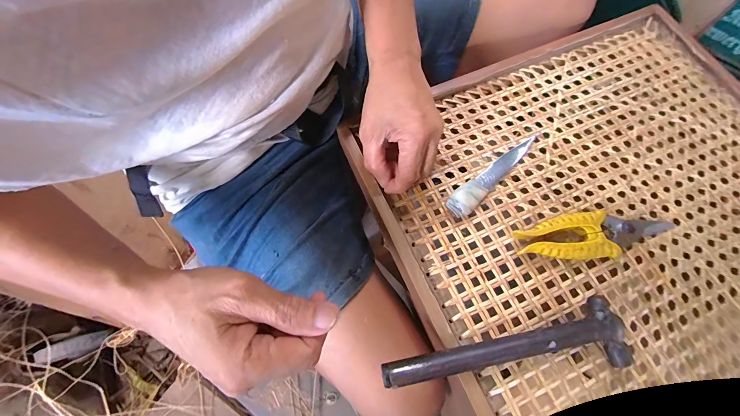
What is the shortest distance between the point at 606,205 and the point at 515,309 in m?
0.16

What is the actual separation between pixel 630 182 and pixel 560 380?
0.754 ft

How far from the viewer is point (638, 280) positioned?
31.6 centimetres

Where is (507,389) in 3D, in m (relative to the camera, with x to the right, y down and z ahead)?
(0.123, 0.163, 0.282)

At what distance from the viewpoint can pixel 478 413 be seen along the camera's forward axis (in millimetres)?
271

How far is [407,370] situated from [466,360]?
51 mm

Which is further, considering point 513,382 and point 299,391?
point 299,391

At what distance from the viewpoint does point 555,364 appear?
291 millimetres

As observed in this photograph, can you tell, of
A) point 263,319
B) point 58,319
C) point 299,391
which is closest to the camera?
point 263,319

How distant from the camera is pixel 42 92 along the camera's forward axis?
0.16 m

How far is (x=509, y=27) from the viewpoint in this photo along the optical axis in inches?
17.53

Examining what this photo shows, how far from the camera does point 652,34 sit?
0.42 meters

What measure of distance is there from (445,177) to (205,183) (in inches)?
10.32

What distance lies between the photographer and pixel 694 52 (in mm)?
409

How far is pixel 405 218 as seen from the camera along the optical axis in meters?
0.34

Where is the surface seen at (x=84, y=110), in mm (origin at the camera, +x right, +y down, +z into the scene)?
(-161, -55, 177)

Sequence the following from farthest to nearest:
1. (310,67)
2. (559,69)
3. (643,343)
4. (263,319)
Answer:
(559,69)
(643,343)
(310,67)
(263,319)

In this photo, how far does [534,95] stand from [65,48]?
1.424 feet

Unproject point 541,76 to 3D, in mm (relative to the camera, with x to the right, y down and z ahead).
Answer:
(220, -168, 401)

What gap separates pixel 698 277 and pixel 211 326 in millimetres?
445

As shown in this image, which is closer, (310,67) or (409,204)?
(310,67)

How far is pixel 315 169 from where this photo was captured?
381 mm
